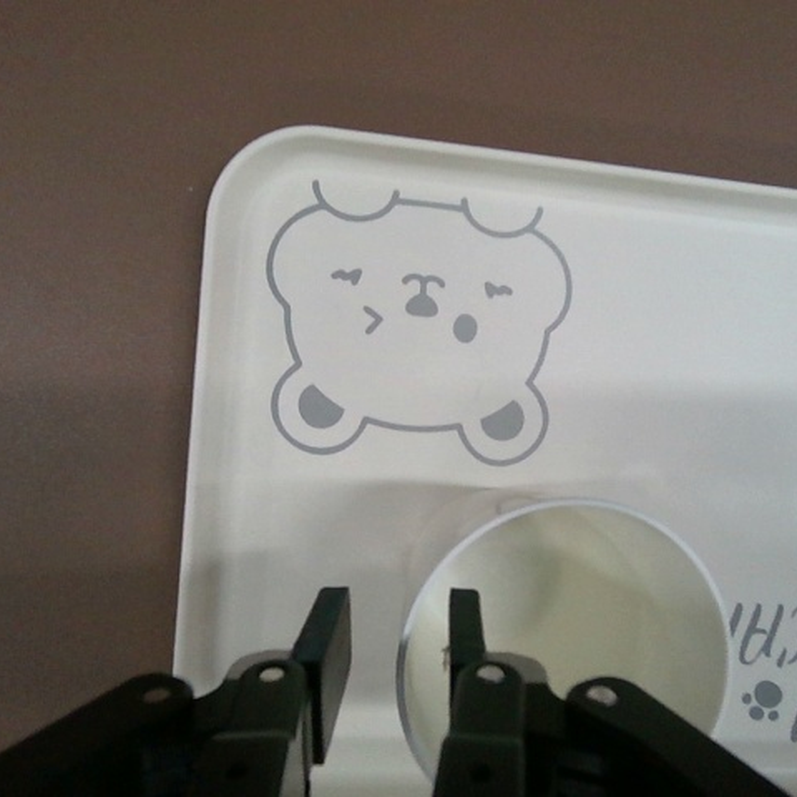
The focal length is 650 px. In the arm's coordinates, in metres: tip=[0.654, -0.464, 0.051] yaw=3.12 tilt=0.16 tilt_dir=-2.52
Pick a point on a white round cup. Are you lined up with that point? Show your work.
White round cup: at (591, 590)
Spot straight below the gripper: (396, 649)
Error right in the image ≈ 0.067 m
Error up in the image ≈ 0.001 m
Image right, in the arm's axes = (cos(yaw), sin(yaw)) = (cos(3.12), sin(3.12)) = (-1.000, 0.022)
Image up, in the arm's axes = (-sin(yaw), cos(yaw)) = (-0.022, -1.000)
Move = error right · image right + error up · image up = 0.067 · (-1.000, 0.022) + 0.001 · (-0.022, -1.000) = (-0.067, 0.000) m
Goal = tip + move = (0.654, -0.464) + (-0.067, 0.000) = (0.587, -0.464) m
Length of the move = √((-0.067)² + 0.000²) = 0.067 m
Lined up (within 0.02 m)? 0.067 ≥ 0.02, so no
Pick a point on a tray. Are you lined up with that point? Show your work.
Tray: at (721, 357)
Spot straight below the gripper: (396, 649)
Error right in the image ≈ 0.123 m
Error up in the image ≈ 0.079 m
Image right, in the arm's axes = (cos(yaw), sin(yaw)) = (cos(3.12), sin(3.12)) = (-1.000, 0.022)
Image up, in the arm's axes = (-sin(yaw), cos(yaw)) = (-0.022, -1.000)
Move = error right · image right + error up · image up = 0.123 · (-1.000, 0.022) + 0.079 · (-0.022, -1.000) = (-0.125, -0.076) m
Goal = tip + move = (0.654, -0.464) + (-0.125, -0.076) = (0.529, -0.540) m
Length of the move = √((-0.125)² + (-0.076)²) = 0.146 m
Lined up (within 0.02 m)? 0.146 ≥ 0.02, so no
